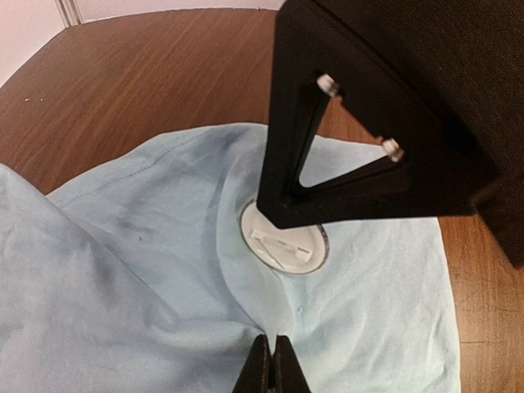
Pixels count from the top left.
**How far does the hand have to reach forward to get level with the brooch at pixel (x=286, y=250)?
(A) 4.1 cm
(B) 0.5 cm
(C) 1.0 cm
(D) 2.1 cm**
A

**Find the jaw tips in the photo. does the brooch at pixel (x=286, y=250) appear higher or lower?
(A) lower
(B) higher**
B

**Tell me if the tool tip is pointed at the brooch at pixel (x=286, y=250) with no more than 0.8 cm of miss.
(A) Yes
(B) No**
B

